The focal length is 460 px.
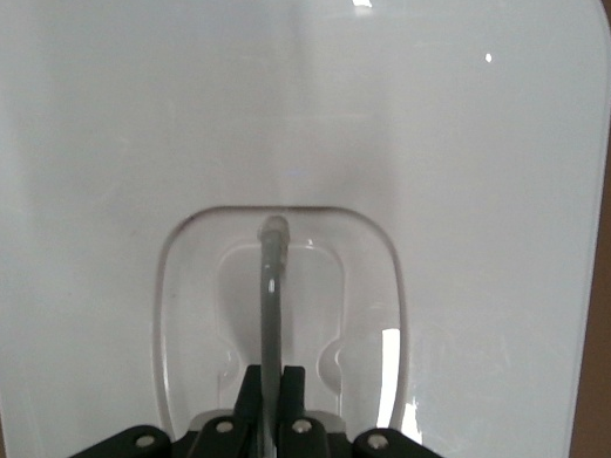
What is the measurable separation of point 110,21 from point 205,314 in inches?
4.21

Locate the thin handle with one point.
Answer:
[271, 291]

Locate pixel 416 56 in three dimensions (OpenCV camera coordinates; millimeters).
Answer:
(37, -57, 151)

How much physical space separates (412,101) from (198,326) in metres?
0.11

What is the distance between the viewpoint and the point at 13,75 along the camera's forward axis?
15.3cm

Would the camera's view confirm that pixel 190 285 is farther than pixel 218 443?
Yes

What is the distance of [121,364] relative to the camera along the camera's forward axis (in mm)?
174

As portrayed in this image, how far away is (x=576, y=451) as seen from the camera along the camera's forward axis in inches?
8.09

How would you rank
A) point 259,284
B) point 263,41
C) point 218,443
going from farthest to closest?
point 259,284 → point 263,41 → point 218,443

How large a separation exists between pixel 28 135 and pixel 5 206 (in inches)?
1.09

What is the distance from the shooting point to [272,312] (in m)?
0.16

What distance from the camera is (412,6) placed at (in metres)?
0.15

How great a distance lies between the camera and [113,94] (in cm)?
15.5

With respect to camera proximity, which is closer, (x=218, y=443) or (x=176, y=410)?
(x=218, y=443)

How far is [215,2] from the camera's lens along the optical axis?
0.15 m

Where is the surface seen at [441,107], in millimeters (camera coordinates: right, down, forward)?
(46, -41, 154)

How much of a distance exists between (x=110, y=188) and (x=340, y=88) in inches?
3.49

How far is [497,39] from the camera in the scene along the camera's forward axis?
0.494 ft
